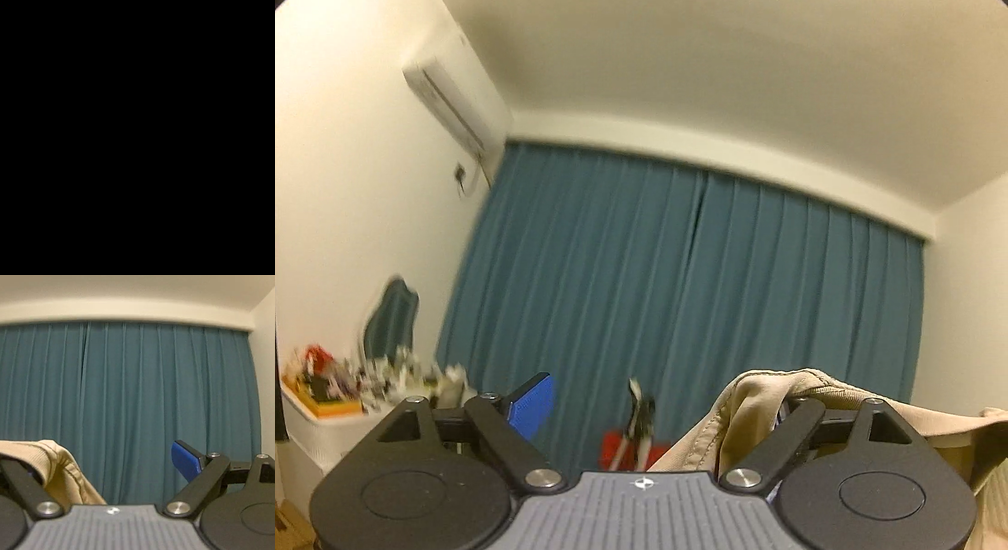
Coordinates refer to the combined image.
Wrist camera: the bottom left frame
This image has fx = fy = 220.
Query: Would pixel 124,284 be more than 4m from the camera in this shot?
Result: No
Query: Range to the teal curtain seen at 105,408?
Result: 1.87m
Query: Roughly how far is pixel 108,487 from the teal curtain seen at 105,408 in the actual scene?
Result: 0.67m
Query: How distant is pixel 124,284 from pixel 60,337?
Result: 0.78m
